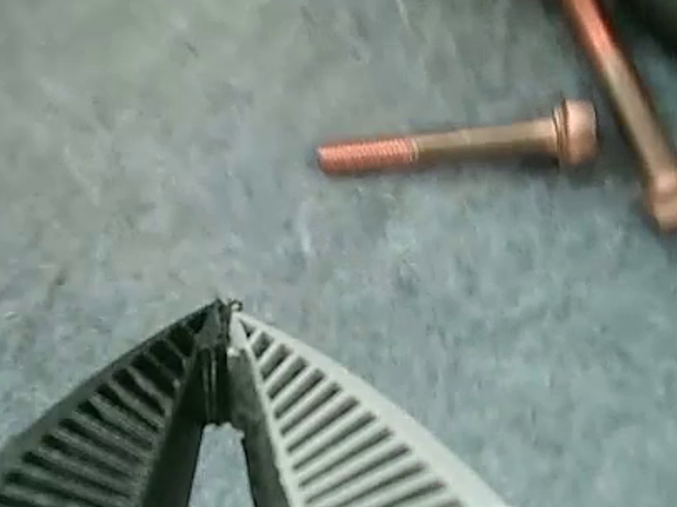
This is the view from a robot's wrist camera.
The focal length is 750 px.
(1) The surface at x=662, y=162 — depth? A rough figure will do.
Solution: Approx. 19 cm
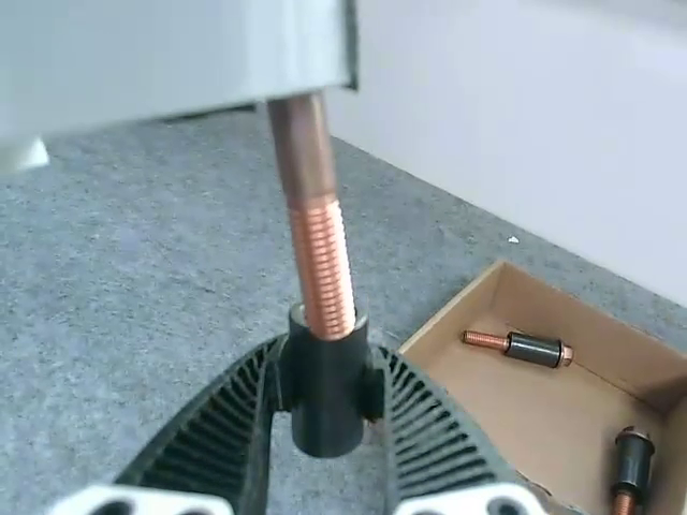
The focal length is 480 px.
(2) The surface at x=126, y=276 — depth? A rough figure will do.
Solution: Approx. 36 cm
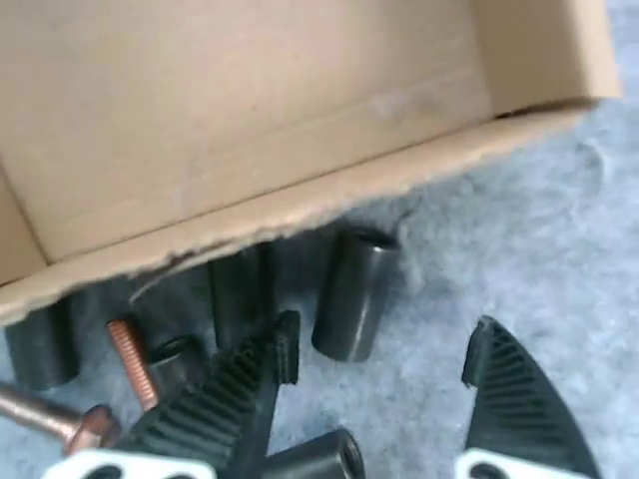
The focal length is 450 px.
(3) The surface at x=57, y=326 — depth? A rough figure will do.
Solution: Approx. 14 cm
